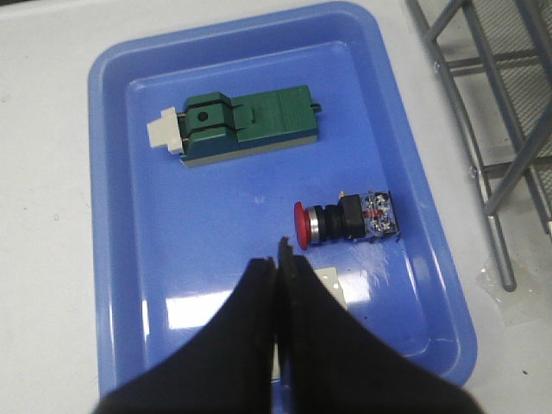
Estimate how far from the lens the spot at (87, 187) is. Measure in centimetres.
38.0

From the camera's point of view, which is nearer: the spot at (4, 50) or the spot at (211, 114)?
spot at (211, 114)

Please verify whether the lens is less than 50 centimeters from the spot at (74, 244). Reply YES or NO.
YES

